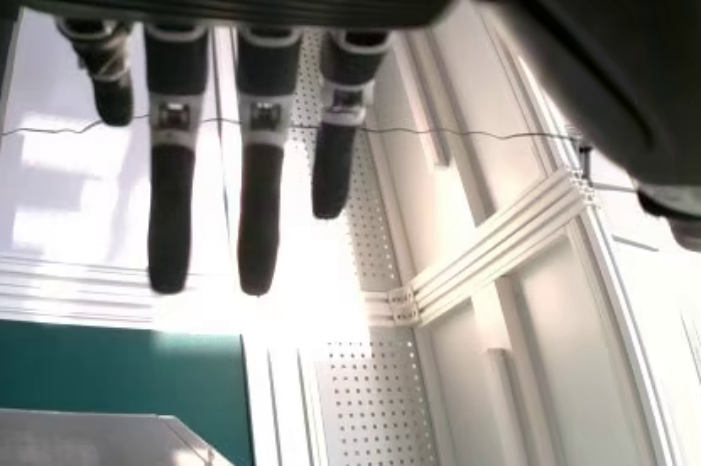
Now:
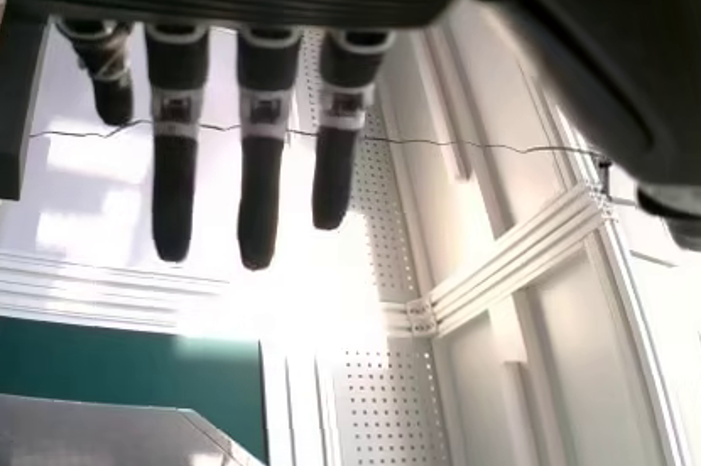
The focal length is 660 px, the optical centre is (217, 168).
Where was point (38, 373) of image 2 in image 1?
[17, 374]
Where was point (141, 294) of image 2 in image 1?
[119, 291]
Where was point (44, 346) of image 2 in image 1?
[23, 347]
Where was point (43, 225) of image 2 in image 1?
[18, 224]
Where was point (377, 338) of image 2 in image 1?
[359, 328]
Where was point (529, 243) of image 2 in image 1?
[511, 230]
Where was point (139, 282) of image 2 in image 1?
[116, 279]
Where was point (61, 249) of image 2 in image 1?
[37, 247]
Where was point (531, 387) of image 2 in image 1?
[516, 374]
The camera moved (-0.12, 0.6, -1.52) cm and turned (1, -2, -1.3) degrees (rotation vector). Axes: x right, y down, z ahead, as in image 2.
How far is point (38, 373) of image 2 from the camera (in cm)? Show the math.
In image 1: (17, 374)
Lens distortion: too large to triangulate
Depth by eye ≈ 99.6 cm
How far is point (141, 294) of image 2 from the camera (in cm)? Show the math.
In image 1: (119, 291)
Lens distortion: small
Without the rotation = (119, 291) rotated by (-1, 2, 1.3) degrees = (139, 300)
Parallax in y = 300 - 294 = 6 px, too small to triangulate
Depth by eye ≈ 111.7 cm
